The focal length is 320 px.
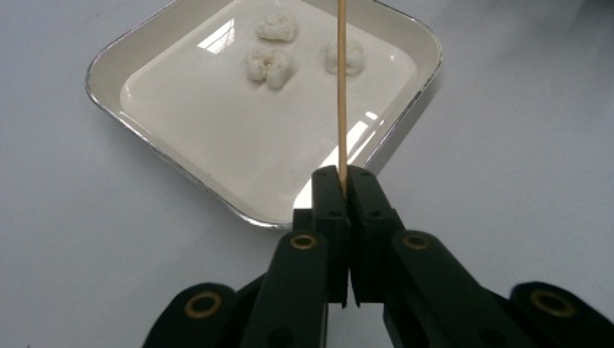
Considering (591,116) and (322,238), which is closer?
(322,238)

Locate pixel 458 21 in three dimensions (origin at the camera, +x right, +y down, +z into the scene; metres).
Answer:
(0.102, -0.103, 0.211)

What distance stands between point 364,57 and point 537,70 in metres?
0.107

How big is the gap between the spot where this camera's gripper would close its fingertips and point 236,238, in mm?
54

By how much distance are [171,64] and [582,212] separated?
231 millimetres

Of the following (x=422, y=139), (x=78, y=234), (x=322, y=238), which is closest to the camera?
(x=322, y=238)

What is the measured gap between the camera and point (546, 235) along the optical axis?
0.470 feet

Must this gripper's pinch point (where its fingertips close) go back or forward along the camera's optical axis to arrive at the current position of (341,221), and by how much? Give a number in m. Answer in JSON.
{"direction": "back", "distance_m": 0.038}

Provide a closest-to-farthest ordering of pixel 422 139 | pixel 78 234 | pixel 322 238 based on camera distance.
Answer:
pixel 322 238 < pixel 78 234 < pixel 422 139

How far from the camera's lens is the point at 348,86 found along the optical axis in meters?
0.179

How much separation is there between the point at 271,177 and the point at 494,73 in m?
0.149

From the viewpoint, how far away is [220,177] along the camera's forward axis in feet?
0.500

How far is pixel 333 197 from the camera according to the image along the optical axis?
0.084 metres

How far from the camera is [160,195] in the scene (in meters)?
0.150

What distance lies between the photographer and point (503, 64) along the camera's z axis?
0.192 meters

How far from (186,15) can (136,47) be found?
0.121ft

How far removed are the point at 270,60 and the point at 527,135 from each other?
14.7 centimetres

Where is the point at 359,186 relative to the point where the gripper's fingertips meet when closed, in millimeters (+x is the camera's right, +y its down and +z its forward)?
(5, -4, -26)

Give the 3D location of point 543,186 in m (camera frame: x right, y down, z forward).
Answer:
(0.117, 0.006, 0.155)

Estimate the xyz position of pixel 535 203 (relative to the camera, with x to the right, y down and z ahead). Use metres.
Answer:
(0.110, 0.014, 0.151)

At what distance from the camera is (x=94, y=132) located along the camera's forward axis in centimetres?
16.6

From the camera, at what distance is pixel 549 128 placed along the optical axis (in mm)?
171

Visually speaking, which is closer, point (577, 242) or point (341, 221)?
point (341, 221)

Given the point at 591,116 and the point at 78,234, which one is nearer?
the point at 78,234

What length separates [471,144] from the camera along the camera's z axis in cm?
16.6

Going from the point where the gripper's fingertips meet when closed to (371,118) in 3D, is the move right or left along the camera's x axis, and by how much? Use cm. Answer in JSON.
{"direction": "right", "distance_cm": 2.5}

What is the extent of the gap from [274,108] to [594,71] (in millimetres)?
195
